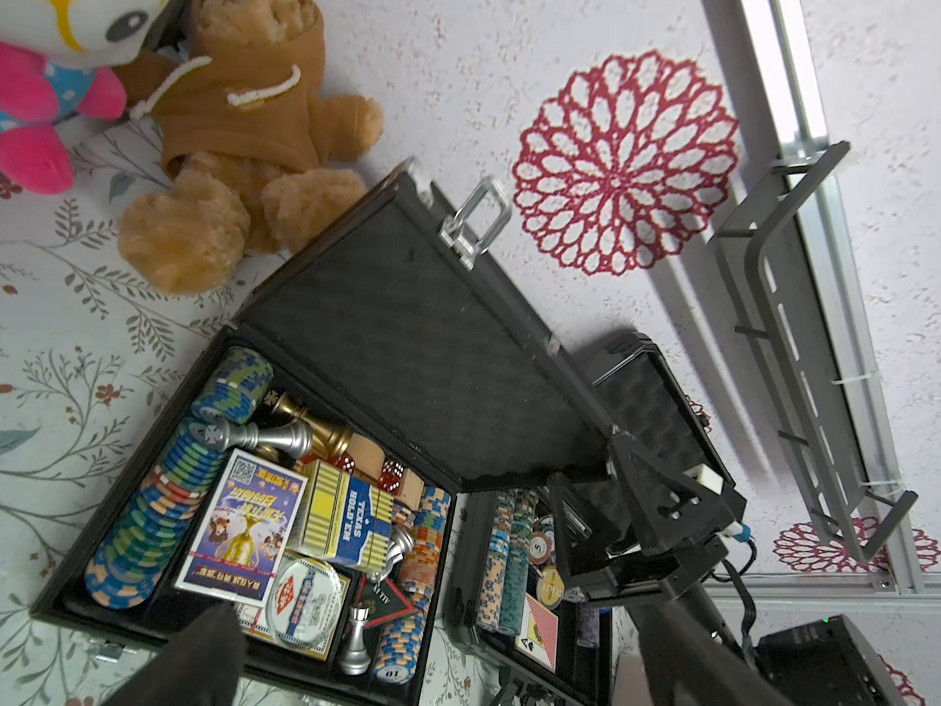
the black case at column 399, row 333 sideways distance from gripper:
39mm left
the black case at column 399, row 333 approach depth from the fingertips:
231mm
